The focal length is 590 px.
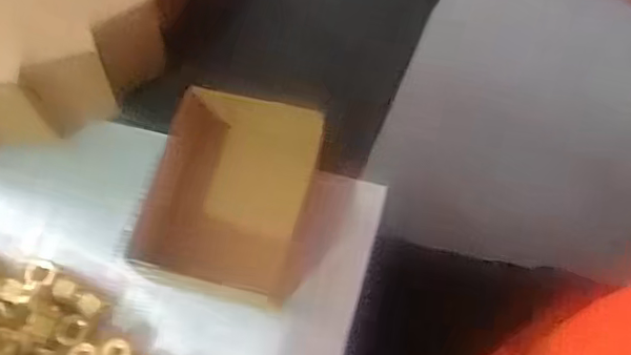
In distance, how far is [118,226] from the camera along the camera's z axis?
50.6cm

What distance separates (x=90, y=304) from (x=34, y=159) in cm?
16.7

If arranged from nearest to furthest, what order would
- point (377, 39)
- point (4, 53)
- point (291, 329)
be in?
point (4, 53)
point (291, 329)
point (377, 39)

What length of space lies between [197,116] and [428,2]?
0.282m

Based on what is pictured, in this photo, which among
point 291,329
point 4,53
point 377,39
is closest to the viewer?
point 4,53

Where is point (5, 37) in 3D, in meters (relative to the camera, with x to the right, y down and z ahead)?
(-0.227, -0.103, 0.431)

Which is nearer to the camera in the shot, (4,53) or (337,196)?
(4,53)

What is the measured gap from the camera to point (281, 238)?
0.513 metres

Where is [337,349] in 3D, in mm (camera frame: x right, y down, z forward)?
(17, 138, 472)

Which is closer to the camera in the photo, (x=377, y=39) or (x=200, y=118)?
(x=200, y=118)

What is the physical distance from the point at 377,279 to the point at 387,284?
0.041 ft

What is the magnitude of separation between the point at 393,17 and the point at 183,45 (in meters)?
0.223

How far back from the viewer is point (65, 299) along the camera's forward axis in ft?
1.504

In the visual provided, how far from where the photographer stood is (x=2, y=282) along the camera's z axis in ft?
1.531

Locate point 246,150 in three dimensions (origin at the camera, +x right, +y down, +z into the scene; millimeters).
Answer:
(-61, -24, 523)

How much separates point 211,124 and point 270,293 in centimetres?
15.6

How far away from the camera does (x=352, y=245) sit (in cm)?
50.5

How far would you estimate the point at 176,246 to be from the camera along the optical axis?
494 mm

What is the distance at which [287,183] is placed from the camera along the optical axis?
0.525 m

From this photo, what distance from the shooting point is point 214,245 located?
50.2cm

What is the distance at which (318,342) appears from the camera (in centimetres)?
47.5

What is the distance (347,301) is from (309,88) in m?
0.250

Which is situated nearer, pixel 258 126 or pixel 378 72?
pixel 258 126
